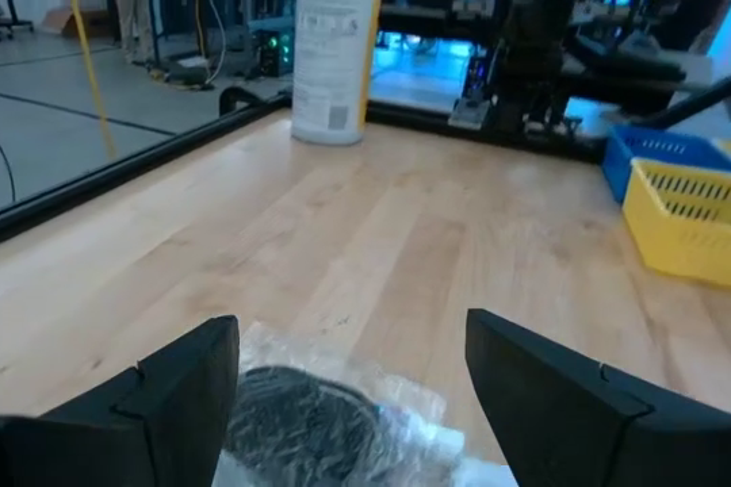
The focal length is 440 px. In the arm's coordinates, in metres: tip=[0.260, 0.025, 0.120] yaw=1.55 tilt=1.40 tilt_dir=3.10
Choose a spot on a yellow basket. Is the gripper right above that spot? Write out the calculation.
Yellow basket: pixel (692, 242)
Going straight down, the gripper lands: below the image
Error right in the image: about 0.307 m
Error up in the image: about 0.218 m
Image right, in the arm's axes = (cos(yaw), sin(yaw)) = (cos(1.55), sin(1.55)) = (0.021, 1.000)
Image up, in the arm's axes = (-sin(yaw), cos(yaw)) = (-1.000, 0.021)
Move = error right * image right + error up * image up = 0.307 * (0.021, 1.000) + 0.218 * (-1.000, 0.021) = (-0.212, 0.312) m
New position = tip + move = (0.260, 0.025) + (-0.212, 0.312) = (0.048, 0.337) m
Distance to move = sqrt((-0.212)^2 + 0.312^2) = 0.377 m
Lined up (within 0.02 m)? 0.377 >= 0.02, so no
